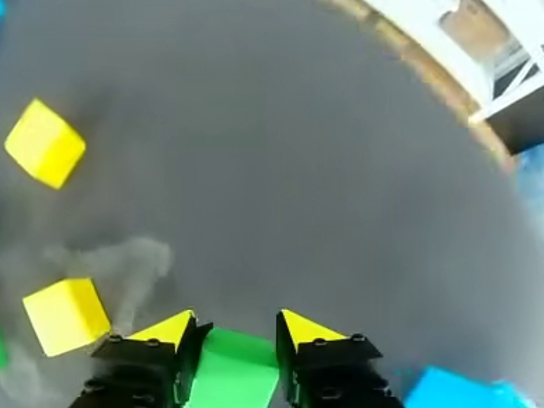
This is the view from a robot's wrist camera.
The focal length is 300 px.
**Question:** Not the pixel distance, the real one: how far is the green cube near (232, 377) from the point at (107, 377) (cm)?
**Answer:** 5.1 cm

**Question:** Between the point at (412, 34) and the point at (103, 194), what's the distance (cm)?
**Answer:** 134.4 cm

**Question:** What's the camera depth reading for the green cube near (232, 377) (cm)?
**Answer:** 10.4 cm

**Question:** distance from camera to the point at (103, 194) (cm)?
**Answer:** 14.2 cm

